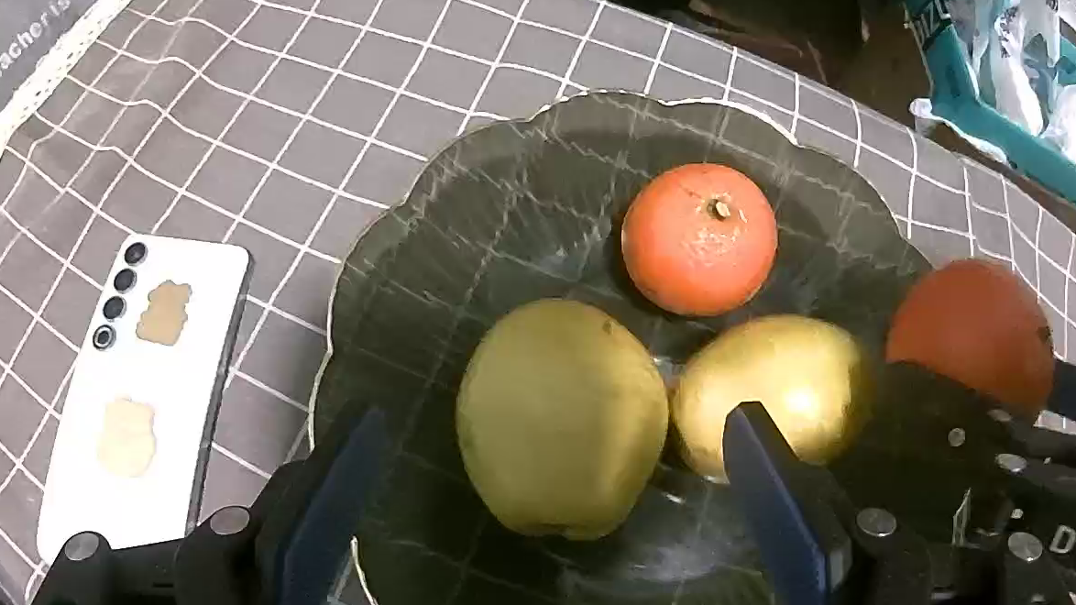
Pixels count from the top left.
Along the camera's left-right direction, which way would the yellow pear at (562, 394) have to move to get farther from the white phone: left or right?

right

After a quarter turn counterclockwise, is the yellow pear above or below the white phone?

above

